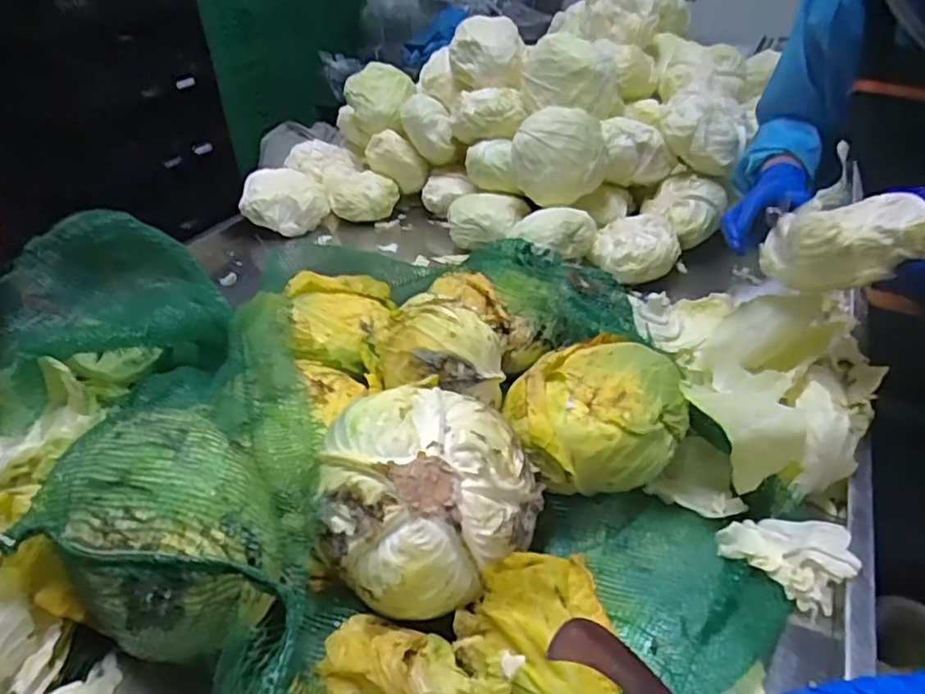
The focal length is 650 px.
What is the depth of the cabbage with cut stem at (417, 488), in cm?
54.4
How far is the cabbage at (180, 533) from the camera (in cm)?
50.9
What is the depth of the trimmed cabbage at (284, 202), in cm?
128.5
